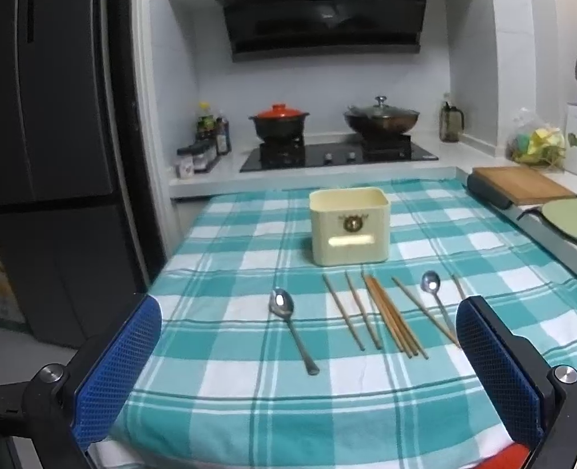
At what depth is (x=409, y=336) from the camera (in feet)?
1.637

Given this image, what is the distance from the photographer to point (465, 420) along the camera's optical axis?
1.136 feet

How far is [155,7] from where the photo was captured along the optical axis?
39.11 inches

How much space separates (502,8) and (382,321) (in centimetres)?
123.9

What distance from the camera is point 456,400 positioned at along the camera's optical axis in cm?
37.2

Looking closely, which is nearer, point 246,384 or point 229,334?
point 246,384

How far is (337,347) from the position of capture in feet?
1.643

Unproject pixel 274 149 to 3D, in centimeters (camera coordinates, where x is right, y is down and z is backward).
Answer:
(-5.7, -34.1, -139.4)

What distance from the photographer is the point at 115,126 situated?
104.1 centimetres

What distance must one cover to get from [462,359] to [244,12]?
1.437 m

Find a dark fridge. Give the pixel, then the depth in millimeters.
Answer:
(35, 139), 1084 millimeters

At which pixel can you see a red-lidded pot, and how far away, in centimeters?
(279, 120), 131.5 centimeters

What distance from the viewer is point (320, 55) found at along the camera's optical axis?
4.933 feet

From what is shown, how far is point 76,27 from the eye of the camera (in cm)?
91.1

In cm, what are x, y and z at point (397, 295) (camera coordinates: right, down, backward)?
(19.1, 11.2, -60.2)

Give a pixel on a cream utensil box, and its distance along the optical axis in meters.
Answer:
(350, 226), 0.681 meters

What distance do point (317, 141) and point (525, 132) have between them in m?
0.956

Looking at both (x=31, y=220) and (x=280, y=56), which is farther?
(x=280, y=56)

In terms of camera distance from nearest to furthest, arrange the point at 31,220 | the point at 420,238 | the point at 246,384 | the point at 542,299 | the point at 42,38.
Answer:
the point at 246,384
the point at 542,299
the point at 420,238
the point at 42,38
the point at 31,220

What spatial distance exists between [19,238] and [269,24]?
1.475 metres

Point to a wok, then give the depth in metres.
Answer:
(381, 118), 1.235 metres

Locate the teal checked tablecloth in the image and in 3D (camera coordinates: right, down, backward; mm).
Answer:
[224,368], at (-92, 193, -476)

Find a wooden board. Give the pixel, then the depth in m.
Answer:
(524, 185), 0.818 m
